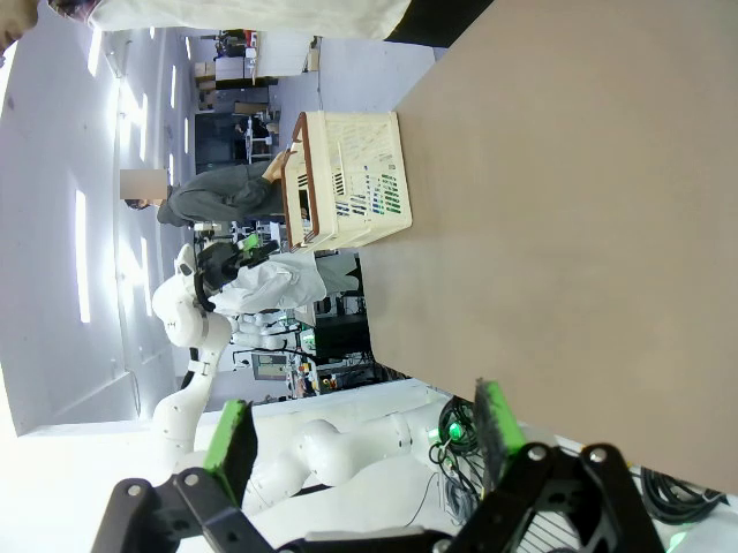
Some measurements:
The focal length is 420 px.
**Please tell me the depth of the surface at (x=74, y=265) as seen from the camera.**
Around 2657 millimetres

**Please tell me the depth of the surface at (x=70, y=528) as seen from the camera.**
Around 1468 millimetres

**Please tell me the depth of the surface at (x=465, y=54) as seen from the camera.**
Around 561 millimetres

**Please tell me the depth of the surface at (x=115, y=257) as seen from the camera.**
Around 3574 millimetres

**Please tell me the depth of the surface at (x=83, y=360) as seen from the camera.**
Around 2612 millimetres

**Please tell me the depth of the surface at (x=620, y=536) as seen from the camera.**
Around 67 millimetres

